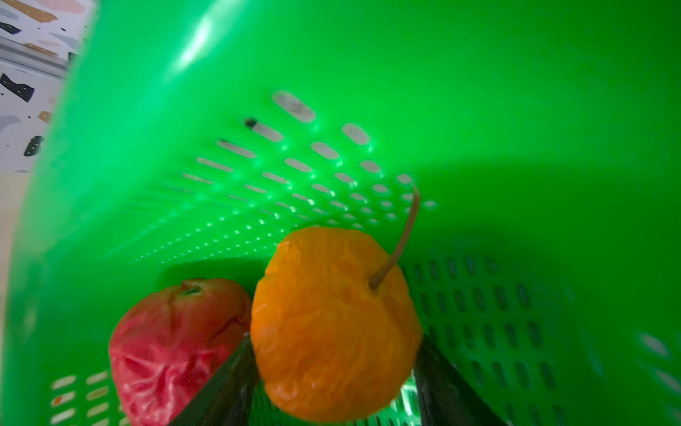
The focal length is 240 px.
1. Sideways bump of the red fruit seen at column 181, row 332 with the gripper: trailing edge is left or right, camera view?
right
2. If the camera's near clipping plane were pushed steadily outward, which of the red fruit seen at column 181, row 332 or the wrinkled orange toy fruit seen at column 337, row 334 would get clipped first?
the wrinkled orange toy fruit
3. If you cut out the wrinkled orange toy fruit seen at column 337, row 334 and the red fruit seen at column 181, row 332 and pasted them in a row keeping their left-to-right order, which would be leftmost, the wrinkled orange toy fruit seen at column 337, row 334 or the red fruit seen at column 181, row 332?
the red fruit
